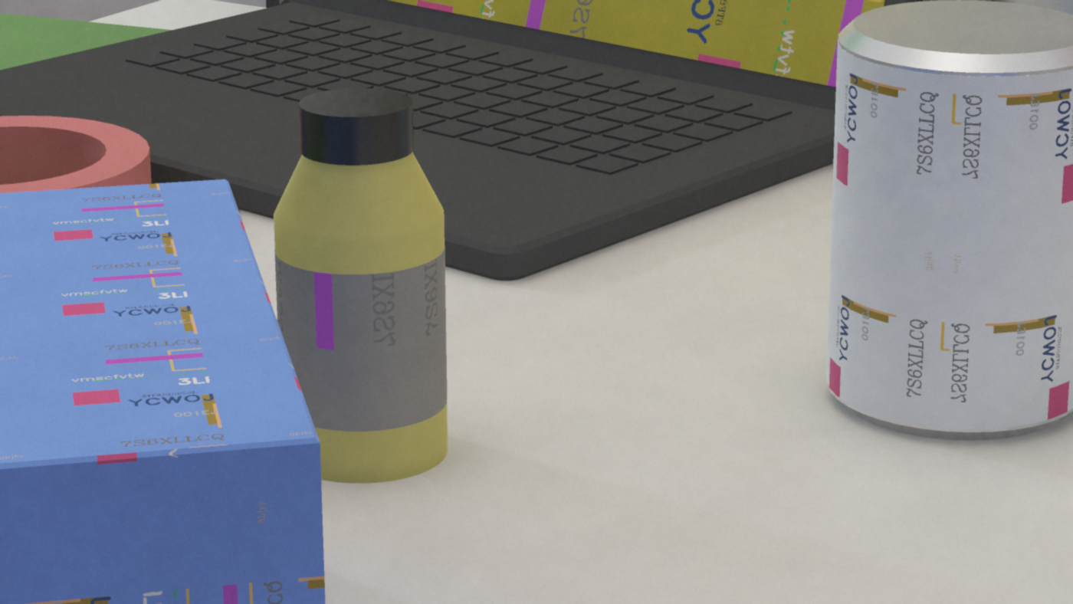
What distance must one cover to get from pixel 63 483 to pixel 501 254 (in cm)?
39.5

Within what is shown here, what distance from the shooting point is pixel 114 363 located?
513 millimetres

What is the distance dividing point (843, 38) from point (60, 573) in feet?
1.06

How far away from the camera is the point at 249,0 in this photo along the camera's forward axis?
10.301 ft

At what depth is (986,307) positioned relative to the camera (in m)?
0.71

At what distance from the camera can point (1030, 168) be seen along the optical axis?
69.8cm

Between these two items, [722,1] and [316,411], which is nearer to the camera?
[316,411]

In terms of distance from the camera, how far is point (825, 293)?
2.775 ft

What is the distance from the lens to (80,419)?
0.48 m

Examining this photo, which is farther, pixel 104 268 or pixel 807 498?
pixel 807 498

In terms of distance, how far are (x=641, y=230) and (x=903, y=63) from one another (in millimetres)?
218

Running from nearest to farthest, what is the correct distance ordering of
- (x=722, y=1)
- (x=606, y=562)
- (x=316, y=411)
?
(x=606, y=562) → (x=316, y=411) → (x=722, y=1)

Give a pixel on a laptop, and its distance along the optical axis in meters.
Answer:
[494, 106], 1.023 meters

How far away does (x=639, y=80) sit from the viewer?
1061mm

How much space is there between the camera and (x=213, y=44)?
1119 mm

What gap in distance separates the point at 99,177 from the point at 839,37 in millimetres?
287

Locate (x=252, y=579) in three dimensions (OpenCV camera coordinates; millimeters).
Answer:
(-52, 51, 482)

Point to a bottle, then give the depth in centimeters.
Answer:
(365, 287), 68.1 centimeters

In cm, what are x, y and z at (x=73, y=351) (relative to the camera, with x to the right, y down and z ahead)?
(-9.2, 1.0, 52.0)
